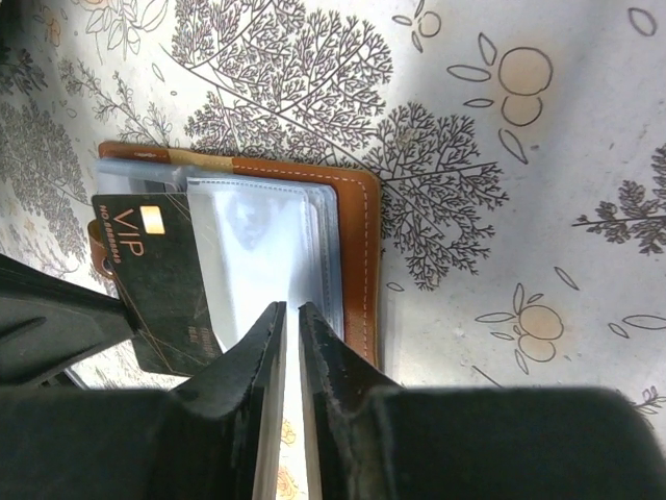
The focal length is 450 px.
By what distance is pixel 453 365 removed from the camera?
13.7 centimetres

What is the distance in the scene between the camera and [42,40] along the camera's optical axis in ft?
0.711

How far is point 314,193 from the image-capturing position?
0.434 feet

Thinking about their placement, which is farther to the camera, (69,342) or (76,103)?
(76,103)

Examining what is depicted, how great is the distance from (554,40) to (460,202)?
1.58 inches

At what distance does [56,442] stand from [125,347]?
0.974 ft

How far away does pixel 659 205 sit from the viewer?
9.4cm

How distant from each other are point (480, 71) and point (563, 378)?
0.078m

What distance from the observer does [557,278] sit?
0.363 feet

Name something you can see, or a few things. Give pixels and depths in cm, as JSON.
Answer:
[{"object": "black credit card marked VIP", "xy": [156, 281], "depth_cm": 17.8}]

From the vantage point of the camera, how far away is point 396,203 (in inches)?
5.08

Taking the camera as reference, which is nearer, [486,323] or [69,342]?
[486,323]

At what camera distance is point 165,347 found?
0.193m

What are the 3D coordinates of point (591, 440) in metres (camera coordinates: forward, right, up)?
(0.032, 0.018, -0.013)

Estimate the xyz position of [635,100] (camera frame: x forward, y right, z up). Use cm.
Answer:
(9.0, 5.7, 2.8)

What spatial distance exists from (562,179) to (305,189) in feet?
0.217

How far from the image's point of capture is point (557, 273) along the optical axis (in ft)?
0.361

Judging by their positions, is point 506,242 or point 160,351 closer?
point 506,242
